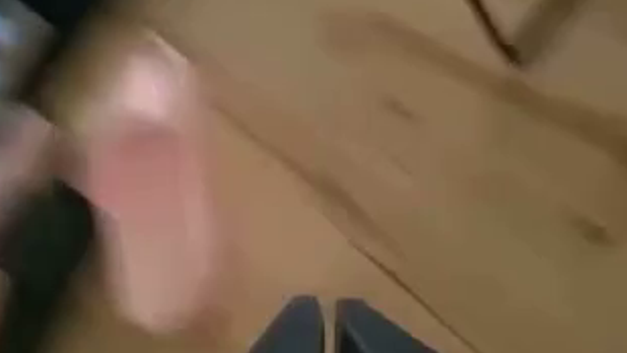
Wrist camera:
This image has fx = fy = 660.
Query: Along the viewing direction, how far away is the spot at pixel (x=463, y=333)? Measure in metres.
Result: 0.343 m
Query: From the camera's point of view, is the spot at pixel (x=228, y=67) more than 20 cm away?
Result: Yep
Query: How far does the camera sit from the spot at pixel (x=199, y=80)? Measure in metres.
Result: 0.540 m
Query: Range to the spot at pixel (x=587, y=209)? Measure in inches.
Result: 13.2 in
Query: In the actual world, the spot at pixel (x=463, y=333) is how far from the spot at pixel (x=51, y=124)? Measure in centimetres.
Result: 44.8 cm
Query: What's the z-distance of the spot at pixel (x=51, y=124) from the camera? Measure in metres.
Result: 0.620 m
